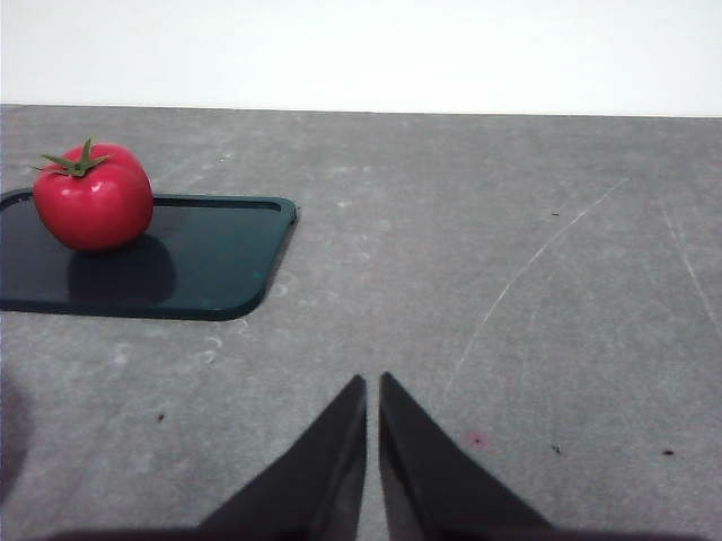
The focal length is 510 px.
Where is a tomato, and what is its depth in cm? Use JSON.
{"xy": [91, 196], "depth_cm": 34.6}
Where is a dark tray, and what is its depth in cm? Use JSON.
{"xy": [204, 259], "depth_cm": 37.2}
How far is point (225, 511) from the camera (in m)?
0.07
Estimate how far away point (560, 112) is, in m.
0.66
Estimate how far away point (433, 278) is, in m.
0.36
